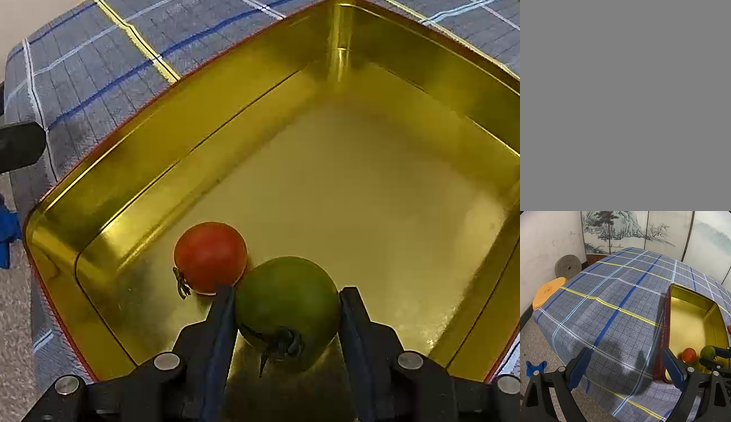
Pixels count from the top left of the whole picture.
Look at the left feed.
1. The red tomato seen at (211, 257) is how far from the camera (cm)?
14 cm
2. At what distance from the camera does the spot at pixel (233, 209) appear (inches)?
7 in
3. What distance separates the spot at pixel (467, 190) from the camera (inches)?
6 in
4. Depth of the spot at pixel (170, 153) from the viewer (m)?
0.18 m
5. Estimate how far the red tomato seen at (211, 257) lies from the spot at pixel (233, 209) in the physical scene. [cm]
4 cm
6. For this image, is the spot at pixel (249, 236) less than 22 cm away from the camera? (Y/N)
Y
